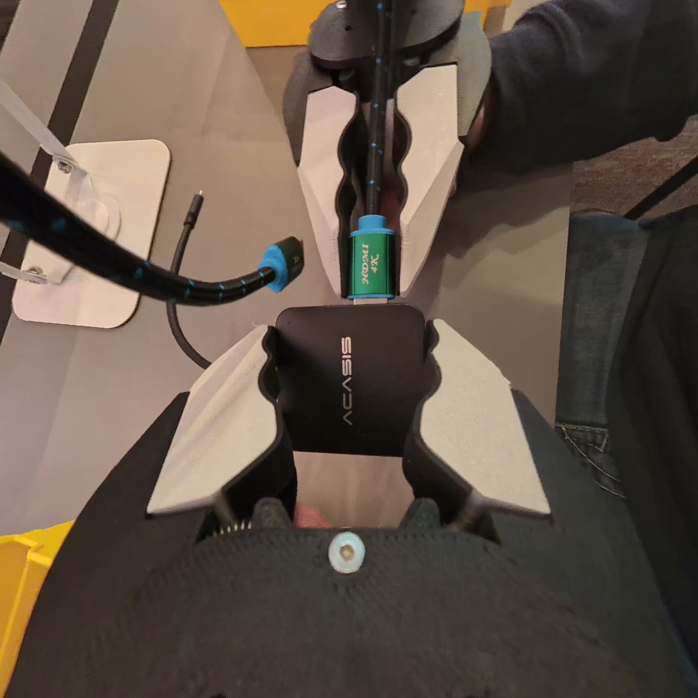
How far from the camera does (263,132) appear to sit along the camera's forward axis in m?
0.322

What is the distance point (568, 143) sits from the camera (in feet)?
0.759

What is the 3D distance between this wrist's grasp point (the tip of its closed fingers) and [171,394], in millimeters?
235

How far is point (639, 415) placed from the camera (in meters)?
0.212

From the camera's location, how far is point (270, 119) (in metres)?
0.323

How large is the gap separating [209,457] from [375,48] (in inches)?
6.65

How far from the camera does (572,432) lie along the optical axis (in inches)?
9.47

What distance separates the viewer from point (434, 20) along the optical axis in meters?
0.129

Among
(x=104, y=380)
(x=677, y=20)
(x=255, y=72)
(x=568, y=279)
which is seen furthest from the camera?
(x=255, y=72)

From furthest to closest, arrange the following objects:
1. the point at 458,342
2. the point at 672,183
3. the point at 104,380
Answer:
the point at 672,183
the point at 104,380
the point at 458,342

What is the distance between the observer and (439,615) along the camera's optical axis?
0.138 ft

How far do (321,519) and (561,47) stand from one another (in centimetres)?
37.8

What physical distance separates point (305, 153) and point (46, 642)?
0.525 feet

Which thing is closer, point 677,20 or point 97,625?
point 97,625

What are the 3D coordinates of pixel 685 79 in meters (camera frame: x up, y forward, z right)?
(0.180, 0.196, 0.225)

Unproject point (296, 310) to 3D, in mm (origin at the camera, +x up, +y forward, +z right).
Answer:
(16, 120, -21)

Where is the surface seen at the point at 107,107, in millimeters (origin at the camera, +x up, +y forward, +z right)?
(305, 370, -305)

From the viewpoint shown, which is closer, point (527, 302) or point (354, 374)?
point (354, 374)

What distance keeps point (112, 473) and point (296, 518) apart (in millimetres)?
213

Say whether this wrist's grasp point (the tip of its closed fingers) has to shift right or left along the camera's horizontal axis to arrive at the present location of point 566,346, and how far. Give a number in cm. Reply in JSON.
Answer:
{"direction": "right", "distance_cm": 19.5}

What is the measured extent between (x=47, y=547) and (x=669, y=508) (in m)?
0.398

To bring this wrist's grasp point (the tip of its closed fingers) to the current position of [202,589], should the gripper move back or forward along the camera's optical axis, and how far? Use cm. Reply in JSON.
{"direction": "back", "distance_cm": 9.8}

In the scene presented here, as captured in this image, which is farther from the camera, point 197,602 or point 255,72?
point 255,72

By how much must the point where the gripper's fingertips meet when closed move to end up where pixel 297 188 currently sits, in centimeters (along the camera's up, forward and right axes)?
(15.5, 16.0, -5.4)

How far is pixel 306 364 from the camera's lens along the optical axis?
0.119 metres

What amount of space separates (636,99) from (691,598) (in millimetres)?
332

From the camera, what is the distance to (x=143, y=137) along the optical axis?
0.352 m
